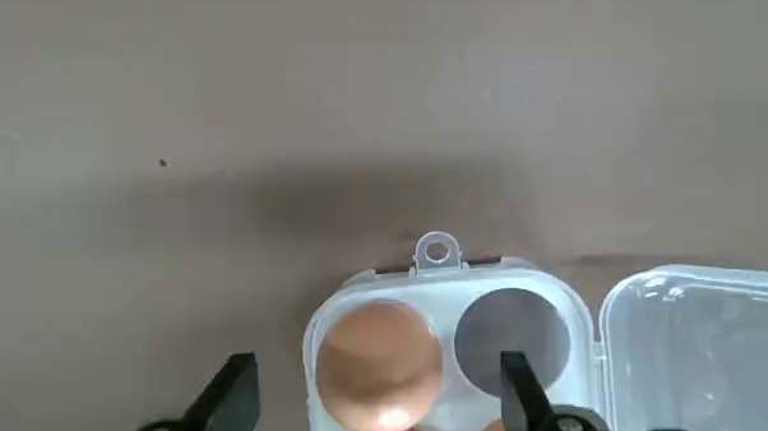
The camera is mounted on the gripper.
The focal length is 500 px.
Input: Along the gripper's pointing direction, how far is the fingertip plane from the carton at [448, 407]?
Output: about 0.9 inches
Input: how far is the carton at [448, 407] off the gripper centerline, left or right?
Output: right 0.9 inches
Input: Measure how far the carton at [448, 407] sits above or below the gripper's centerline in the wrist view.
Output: down 1.1 inches
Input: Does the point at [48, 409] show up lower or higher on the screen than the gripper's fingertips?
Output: lower
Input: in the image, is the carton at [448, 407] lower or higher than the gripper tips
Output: lower
